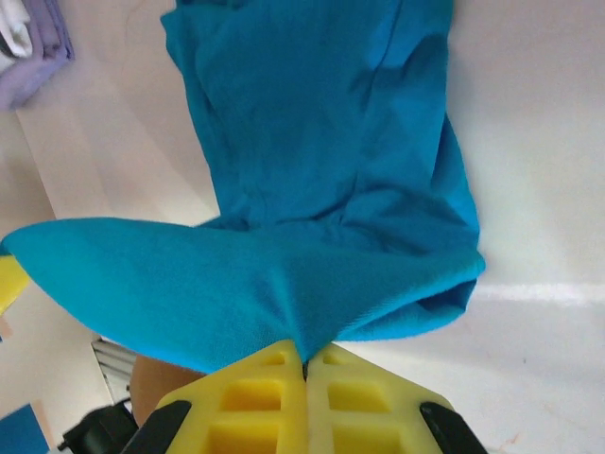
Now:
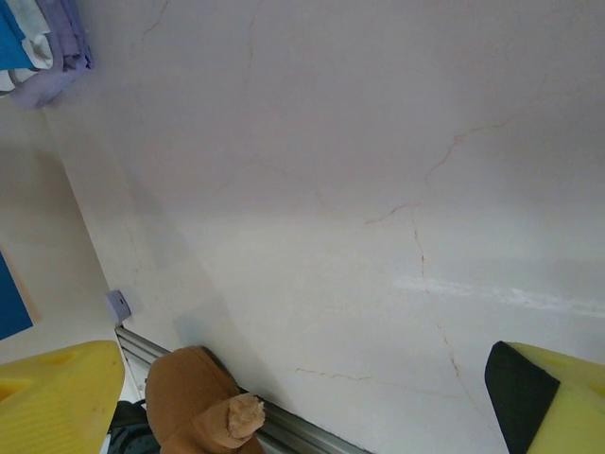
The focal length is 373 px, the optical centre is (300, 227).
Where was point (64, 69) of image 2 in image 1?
[44, 58]
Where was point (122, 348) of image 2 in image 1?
[99, 363]
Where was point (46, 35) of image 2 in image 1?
[26, 24]
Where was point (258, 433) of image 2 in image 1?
hidden
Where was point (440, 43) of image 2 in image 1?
out of view
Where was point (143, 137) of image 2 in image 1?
[125, 124]
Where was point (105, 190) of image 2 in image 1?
[83, 189]
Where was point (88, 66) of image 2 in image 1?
[68, 57]
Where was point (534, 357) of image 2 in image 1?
on the gripper
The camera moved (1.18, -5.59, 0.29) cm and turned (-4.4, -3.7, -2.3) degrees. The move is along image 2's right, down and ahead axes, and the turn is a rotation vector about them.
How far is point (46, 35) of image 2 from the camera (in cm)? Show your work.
In image 1: (26, 24)
Lens distortion: small
Corrected for the turn = (26, 24) rotated by (4.4, 3.7, 2.3) degrees = (59, -15)
Parallax in y = -15 - 35 = -50 px
Pixels from centre = -15 - 227 = -242 px
Depth = (focal length · move down - pixels from centre · move ahead) / parallax = (373 · (-5.59) - (-242) · 0.29) / (-50) = (-2085.07 - (-70.18)) / (-50) = -2014.89 / (-50) = 40.3 cm
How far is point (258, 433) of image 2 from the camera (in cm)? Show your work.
In image 1: hidden, so can't triangulate
Estimated depth ≈ 47.4 cm
